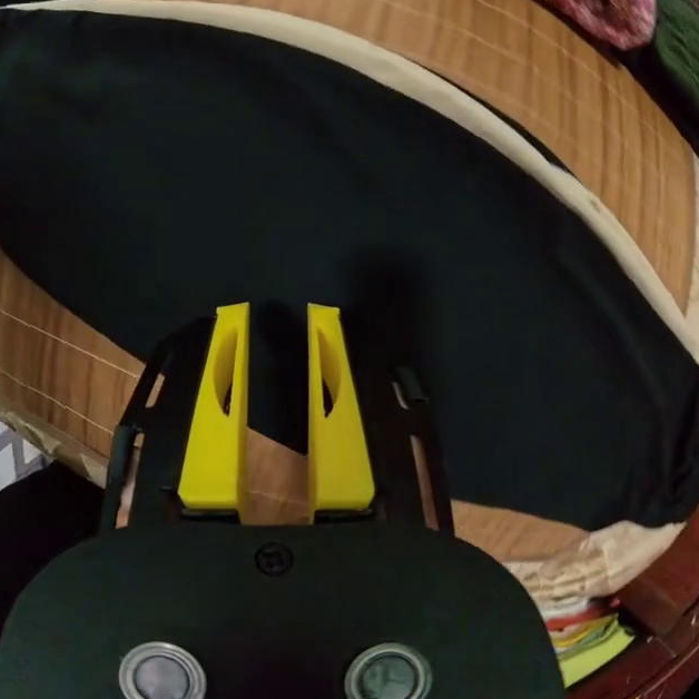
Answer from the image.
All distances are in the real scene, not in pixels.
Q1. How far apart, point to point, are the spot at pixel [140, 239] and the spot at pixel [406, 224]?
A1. approx 0.197 meters

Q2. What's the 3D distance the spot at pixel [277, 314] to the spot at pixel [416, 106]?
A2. Best guess: 0.184 meters.

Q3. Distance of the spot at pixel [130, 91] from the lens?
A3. 0.148 meters or so.

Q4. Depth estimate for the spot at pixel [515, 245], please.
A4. It's about 0.222 meters away.

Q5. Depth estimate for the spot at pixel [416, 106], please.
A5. That's 0.181 meters.

